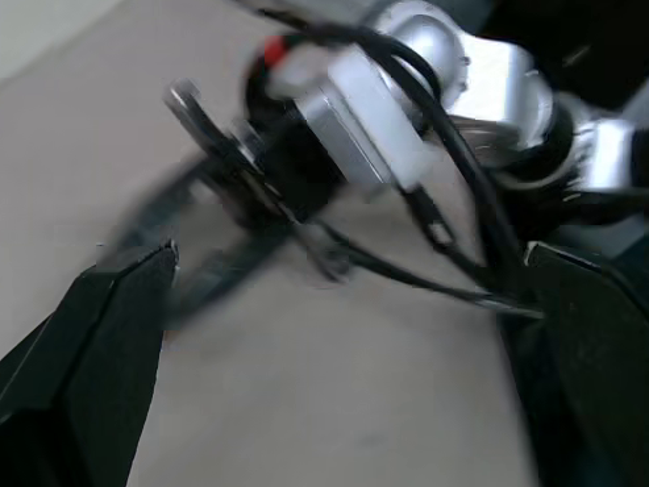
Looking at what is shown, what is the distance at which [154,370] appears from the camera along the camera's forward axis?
0.293 feet

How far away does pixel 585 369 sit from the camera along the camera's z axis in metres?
0.086

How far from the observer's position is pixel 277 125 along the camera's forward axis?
0.197 meters

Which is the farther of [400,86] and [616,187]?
[616,187]

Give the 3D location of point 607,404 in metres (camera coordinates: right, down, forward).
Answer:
(0.043, 0.025, 0.080)

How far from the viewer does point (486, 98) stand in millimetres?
280

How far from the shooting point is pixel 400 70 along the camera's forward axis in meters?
0.203

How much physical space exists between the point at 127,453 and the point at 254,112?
0.555 ft

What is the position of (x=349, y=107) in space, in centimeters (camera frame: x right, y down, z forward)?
(0.9, -4.8, 18.2)

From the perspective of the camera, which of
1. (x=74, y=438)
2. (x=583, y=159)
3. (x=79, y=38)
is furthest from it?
(x=79, y=38)

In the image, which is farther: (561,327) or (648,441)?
(561,327)

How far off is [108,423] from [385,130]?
0.464 feet

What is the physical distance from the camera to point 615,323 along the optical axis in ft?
0.256

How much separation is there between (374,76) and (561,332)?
119 millimetres

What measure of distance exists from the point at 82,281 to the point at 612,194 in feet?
1.205

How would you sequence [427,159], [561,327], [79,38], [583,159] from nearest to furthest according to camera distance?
[561,327] < [427,159] < [583,159] < [79,38]

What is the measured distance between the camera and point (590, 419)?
0.277 feet

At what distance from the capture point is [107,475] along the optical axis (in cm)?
6.9

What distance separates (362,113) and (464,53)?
119 millimetres

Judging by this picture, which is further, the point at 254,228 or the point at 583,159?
the point at 583,159

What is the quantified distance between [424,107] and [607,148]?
0.216 metres

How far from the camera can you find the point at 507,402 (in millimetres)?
336

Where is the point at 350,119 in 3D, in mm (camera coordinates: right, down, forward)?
(9, -44, 183)
